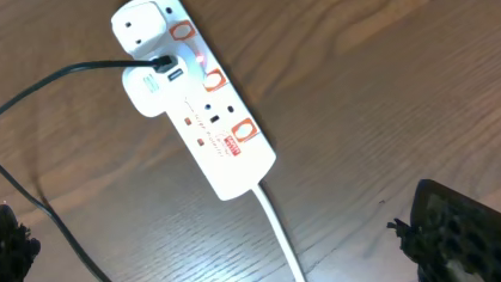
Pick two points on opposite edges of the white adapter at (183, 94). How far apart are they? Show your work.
Real span ≈ 20.7 cm
Endpoints: (125, 4), (246, 192)
Span in pixels = √((246 - 125)² + (192 - 4)²) = 224 px
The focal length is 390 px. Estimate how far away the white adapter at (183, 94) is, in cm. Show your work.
Depth = focal length × real span / span in pixels = 390 × 20.7 / 224 = 36.0 cm
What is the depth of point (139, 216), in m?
0.39
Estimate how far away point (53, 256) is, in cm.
39.5
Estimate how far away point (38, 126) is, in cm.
40.0
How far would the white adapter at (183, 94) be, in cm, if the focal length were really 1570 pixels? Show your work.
Depth = focal length × real span / span in pixels = 1570 × 20.7 / 224 = 145.1 cm
